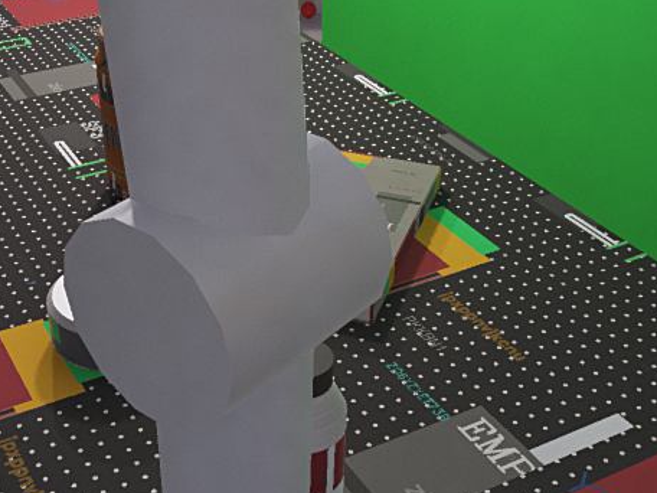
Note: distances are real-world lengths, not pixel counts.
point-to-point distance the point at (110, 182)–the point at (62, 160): 0.078m
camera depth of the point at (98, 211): 0.784m
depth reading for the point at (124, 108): 0.311m
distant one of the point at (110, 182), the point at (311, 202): The point at (110, 182)
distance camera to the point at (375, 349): 0.648m
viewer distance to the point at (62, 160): 0.852m
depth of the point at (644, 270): 0.735m
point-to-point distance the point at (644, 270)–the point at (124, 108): 0.513m
